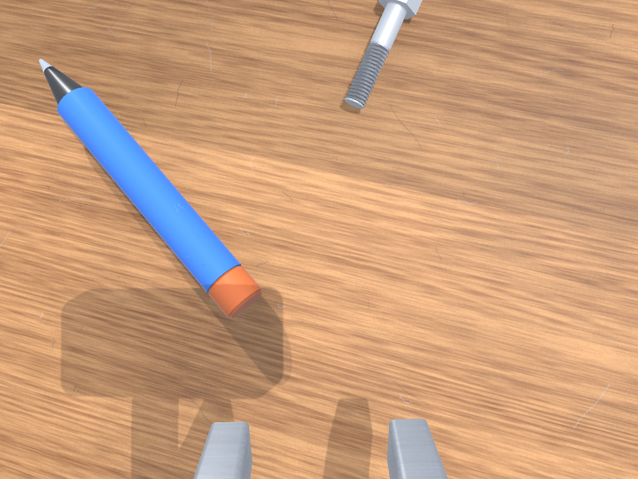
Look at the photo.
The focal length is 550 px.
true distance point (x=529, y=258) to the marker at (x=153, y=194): 13.4 cm
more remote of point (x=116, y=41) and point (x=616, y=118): point (x=116, y=41)
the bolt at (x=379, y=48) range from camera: 19.2 cm
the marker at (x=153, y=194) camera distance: 19.7 cm
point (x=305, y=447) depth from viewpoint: 19.9 cm
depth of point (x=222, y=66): 21.2 cm
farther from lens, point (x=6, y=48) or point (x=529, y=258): point (x=6, y=48)
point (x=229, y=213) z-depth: 20.8 cm
